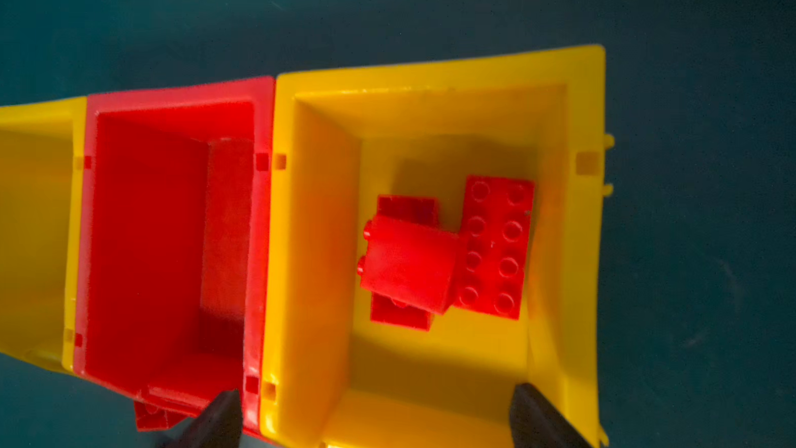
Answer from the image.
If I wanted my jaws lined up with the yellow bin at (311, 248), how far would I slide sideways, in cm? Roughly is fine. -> 2 left
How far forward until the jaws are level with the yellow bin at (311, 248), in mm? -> 68
